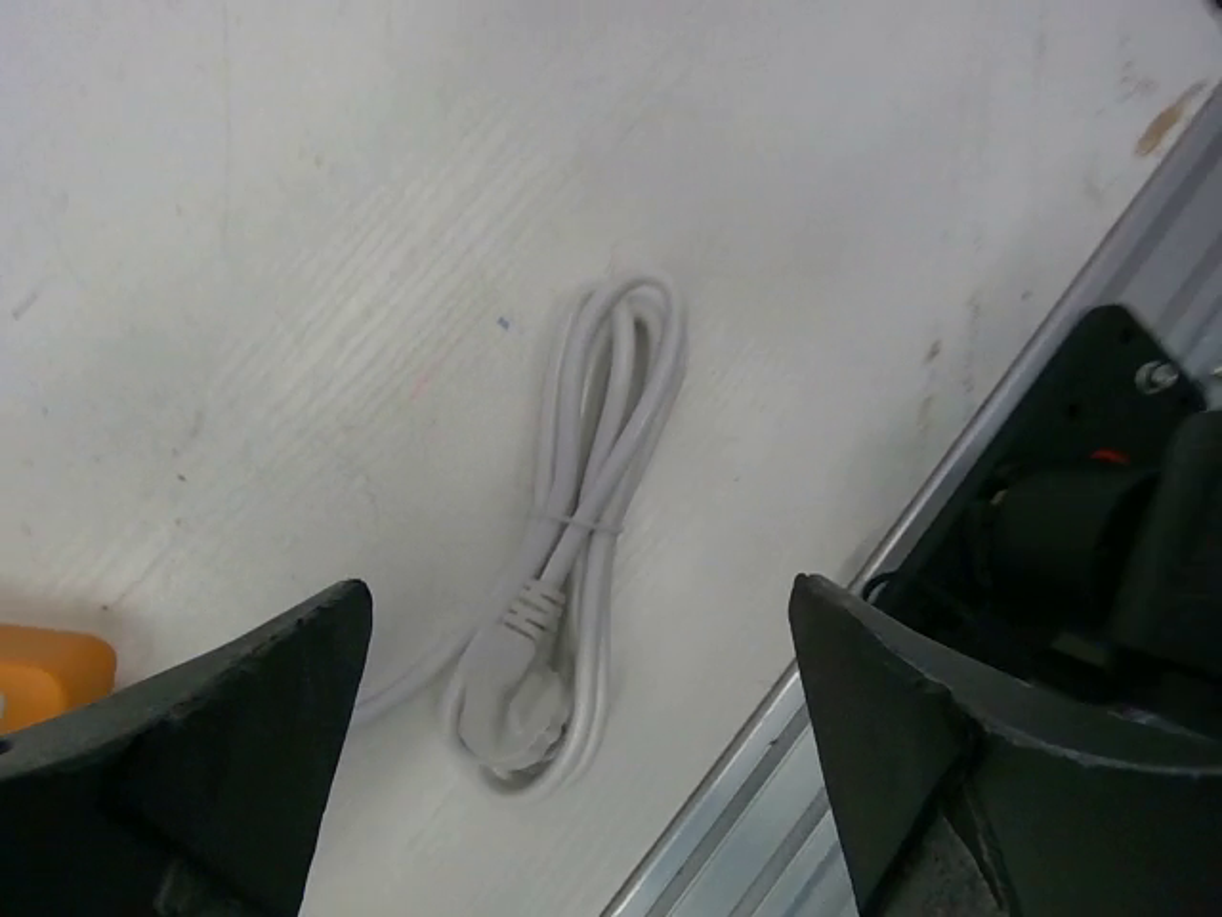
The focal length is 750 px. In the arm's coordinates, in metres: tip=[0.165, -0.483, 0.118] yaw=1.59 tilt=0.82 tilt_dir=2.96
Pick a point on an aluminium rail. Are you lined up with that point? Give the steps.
Aluminium rail: at (1119, 264)
Where the gripper would land, going straight down: (529, 522)
Error right in the picture ≈ 0.244 m
Error up in the picture ≈ 0.100 m
Picture right, in the arm's axes = (cos(yaw), sin(yaw)) = (cos(1.59), sin(1.59)) = (-0.019, 1.000)
Picture up, in the arm's axes = (-sin(yaw), cos(yaw)) = (-1.000, -0.019)
Move = error right * picture right + error up * picture up = 0.244 * (-0.019, 1.000) + 0.100 * (-1.000, -0.019) = (-0.105, 0.242) m
Target = tip + move = (0.165, -0.483) + (-0.105, 0.242) = (0.060, -0.241) m
Length of the move = sqrt((-0.105)^2 + 0.242^2) = 0.264 m
Lined up (within 0.02 m)? 0.264 >= 0.02, so no
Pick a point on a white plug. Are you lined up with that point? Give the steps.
White plug: at (506, 698)
Where the gripper would land, going straight down: (529, 522)
Error right in the picture ≈ -0.008 m
Error up in the picture ≈ -0.061 m
Picture right, in the arm's axes = (cos(yaw), sin(yaw)) = (cos(1.59), sin(1.59)) = (-0.019, 1.000)
Picture up, in the arm's axes = (-sin(yaw), cos(yaw)) = (-1.000, -0.019)
Move = error right * picture right + error up * picture up = -0.008 * (-0.019, 1.000) + (-0.061) * (-1.000, -0.019) = (0.061, -0.007) m
Target = tip + move = (0.165, -0.483) + (0.061, -0.007) = (0.226, -0.490) m
Length of the move = sqrt(0.061^2 + (-0.007)^2) = 0.061 m
Lined up (within 0.02 m)? 0.061 >= 0.02, so no
